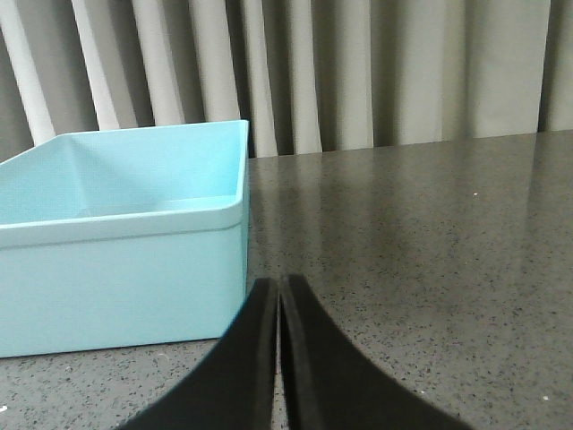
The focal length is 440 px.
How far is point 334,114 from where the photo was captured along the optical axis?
790 millimetres

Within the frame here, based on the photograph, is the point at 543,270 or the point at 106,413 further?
the point at 543,270

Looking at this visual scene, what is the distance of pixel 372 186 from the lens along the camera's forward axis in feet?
1.95

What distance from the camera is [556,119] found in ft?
2.58

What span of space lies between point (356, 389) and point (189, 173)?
537mm

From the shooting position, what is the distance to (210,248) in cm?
27.8

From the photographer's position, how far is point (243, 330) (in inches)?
3.39

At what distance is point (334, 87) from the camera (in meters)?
0.77

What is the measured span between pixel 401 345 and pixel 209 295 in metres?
0.13

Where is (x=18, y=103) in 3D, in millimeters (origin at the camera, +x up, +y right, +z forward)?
(156, -457, 752)

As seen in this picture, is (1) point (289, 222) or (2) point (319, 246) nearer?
(2) point (319, 246)

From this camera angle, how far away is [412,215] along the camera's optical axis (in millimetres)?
496

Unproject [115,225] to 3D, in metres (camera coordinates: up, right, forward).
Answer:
(-0.018, -0.104, 0.268)

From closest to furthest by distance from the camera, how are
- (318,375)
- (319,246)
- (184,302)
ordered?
(318,375), (184,302), (319,246)

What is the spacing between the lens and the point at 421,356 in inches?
11.15

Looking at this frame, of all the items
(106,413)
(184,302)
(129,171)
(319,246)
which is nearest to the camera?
(106,413)

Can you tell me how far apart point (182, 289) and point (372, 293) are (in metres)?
0.15

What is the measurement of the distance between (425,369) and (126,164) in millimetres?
446

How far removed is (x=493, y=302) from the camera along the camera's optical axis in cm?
33.2

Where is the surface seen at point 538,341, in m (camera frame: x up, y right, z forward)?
(-0.096, 0.164, 0.289)

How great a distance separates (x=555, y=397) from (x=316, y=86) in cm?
59.5

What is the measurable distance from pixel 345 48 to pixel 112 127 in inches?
16.16

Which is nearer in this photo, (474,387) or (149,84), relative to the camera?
(474,387)
